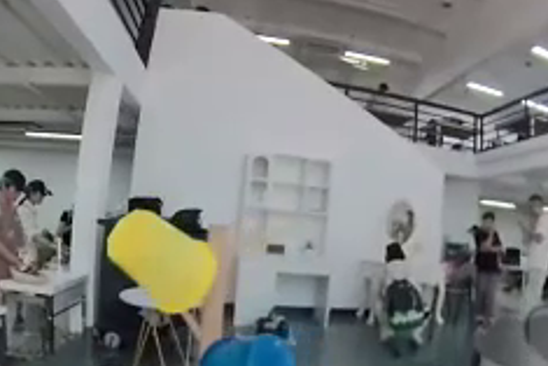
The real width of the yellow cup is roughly 54 mm.
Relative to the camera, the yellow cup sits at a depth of 263 mm.
